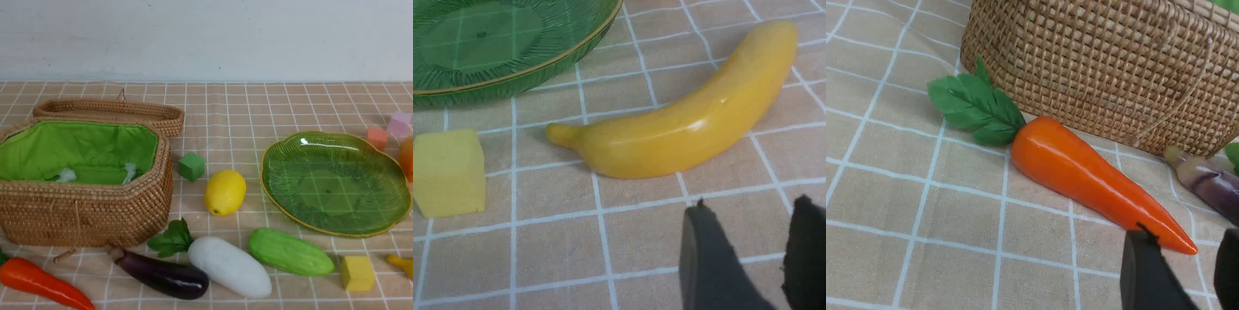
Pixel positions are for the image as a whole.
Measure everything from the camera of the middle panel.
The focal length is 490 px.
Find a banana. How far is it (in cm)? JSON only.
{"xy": [690, 125], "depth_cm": 26.3}
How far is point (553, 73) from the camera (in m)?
0.34
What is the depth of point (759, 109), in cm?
27.9
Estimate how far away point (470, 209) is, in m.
0.28
